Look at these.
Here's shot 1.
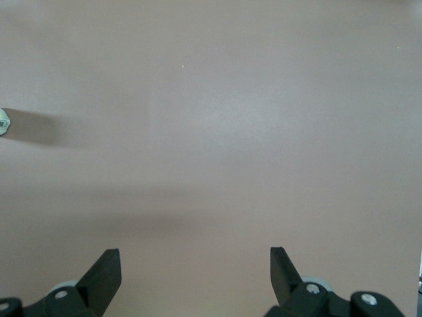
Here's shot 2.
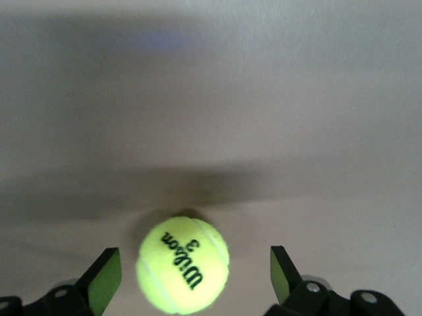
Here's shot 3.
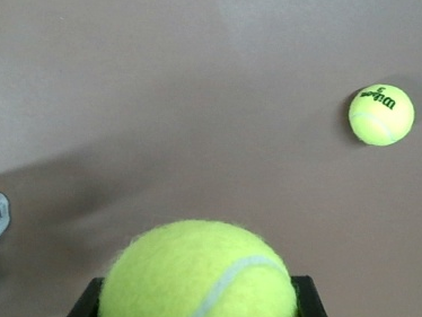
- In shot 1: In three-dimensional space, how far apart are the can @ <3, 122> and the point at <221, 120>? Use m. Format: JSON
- {"result_m": 0.523}
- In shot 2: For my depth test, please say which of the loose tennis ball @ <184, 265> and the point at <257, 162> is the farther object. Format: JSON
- {"result": "point at <257, 162>"}
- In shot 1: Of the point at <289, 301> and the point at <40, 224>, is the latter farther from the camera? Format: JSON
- {"result": true}
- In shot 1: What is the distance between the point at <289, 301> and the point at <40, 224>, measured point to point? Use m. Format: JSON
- {"result_m": 0.732}
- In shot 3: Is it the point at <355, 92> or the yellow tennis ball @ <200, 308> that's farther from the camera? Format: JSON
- {"result": "point at <355, 92>"}
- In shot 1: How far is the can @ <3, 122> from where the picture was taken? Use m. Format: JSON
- {"result_m": 0.602}
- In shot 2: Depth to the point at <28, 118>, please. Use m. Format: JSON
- {"result_m": 0.161}
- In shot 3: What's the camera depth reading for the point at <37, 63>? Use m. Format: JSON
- {"result_m": 0.513}
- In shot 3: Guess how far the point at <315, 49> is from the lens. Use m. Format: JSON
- {"result_m": 0.491}
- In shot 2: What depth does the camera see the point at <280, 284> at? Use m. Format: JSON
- {"result_m": 0.127}
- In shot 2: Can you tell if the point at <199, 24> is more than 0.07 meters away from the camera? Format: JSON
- {"result": true}
